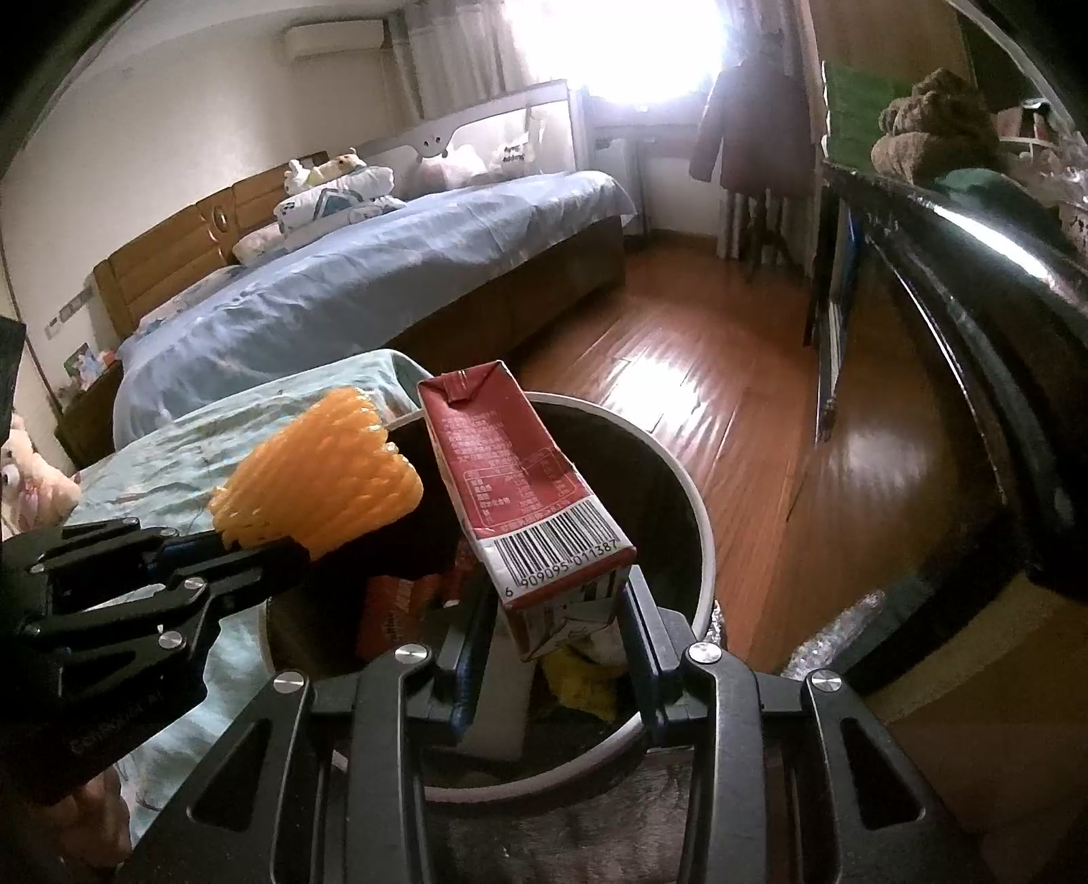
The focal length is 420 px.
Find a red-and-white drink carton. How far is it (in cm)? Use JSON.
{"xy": [523, 490], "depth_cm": 10.6}
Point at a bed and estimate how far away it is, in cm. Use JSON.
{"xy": [381, 271], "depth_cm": 73.9}
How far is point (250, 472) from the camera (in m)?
0.120
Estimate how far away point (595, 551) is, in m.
0.092
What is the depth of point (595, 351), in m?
1.311
